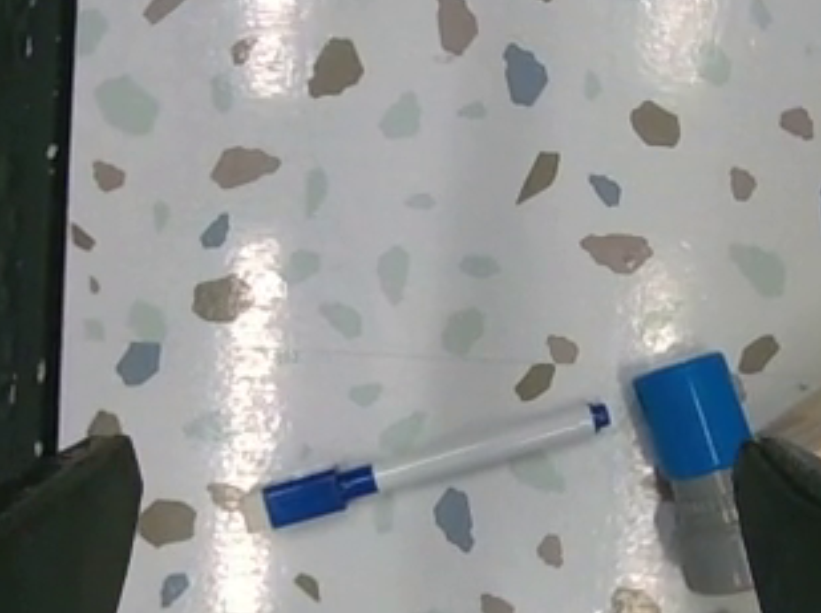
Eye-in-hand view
Prompt: To swap the places of the blue marker at pixel x=317, y=494 and the blue cap at pixel x=689, y=399, which way in the image must the blue cap at pixel x=689, y=399 move, right or left?
Response: Left

Prompt: Is this statement false or true: the blue marker at pixel x=317, y=494 is not to the right of the blue cap at pixel x=689, y=399?
Response: True

